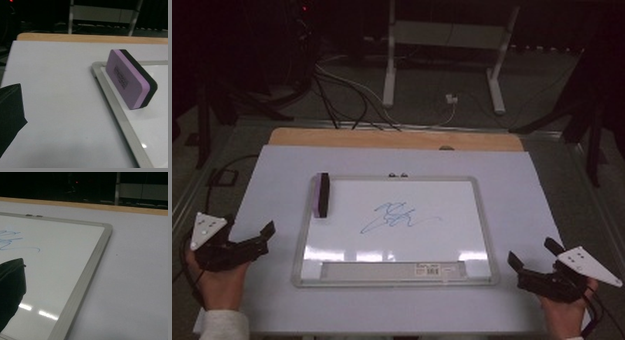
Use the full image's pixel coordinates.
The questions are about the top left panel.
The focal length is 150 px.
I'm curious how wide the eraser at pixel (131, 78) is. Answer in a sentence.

The eraser at pixel (131, 78) measures 5.5 centimeters across.

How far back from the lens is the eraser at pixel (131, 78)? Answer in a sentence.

The range from the camera to the eraser at pixel (131, 78) is 23.1 centimeters.

